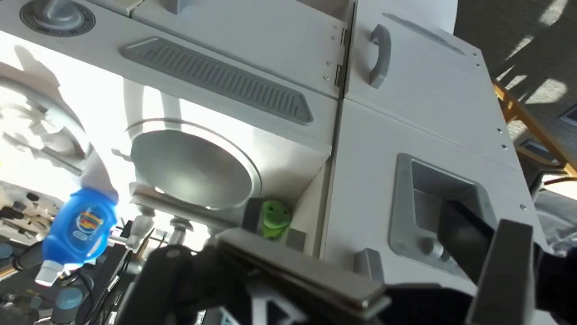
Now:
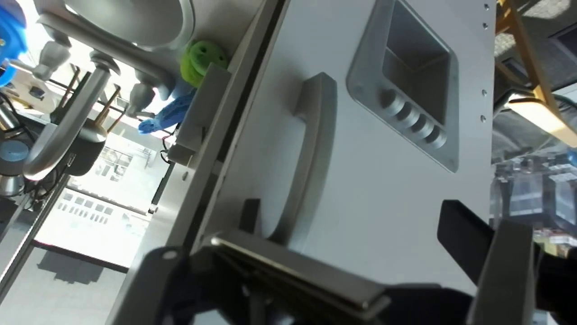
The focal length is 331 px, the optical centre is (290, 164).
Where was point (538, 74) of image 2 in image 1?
[563, 153]
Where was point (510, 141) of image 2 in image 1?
[560, 219]
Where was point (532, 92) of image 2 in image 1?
[563, 170]
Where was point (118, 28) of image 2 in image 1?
[194, 197]
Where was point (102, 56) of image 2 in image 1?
[180, 220]
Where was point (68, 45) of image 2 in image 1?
[153, 215]
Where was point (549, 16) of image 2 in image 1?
[551, 100]
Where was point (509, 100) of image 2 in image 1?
[543, 181]
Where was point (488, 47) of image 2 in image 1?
[513, 164]
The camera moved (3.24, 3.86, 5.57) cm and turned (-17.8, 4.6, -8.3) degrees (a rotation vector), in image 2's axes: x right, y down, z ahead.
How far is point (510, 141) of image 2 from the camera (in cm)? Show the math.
In image 1: (560, 219)
Lens distortion: small
With the camera's turn undone = (560, 219) rotated by (17.8, -4.6, 8.3) degrees = (511, 149)
Parallax in y = 149 - 141 = 8 px, too small to triangulate
Depth ≈ 158.4 cm
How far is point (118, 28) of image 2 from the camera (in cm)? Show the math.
In image 1: (194, 197)
Lens distortion: small
With the camera's turn undone = (194, 197) rotated by (17.8, -4.6, 8.3) degrees = (165, 76)
Parallax in y = 76 - 28 = 48 px
Pixels from centre = 76 - 164 = -88 px
Depth = (focal length × move down - pixels from centre × move ahead) / parallax = (331 × 3.86 - (-88) × 5.57) / 48 = (1277.66 - (-490.16)) / 48 = 1767.82 / 48 = 36.8 cm
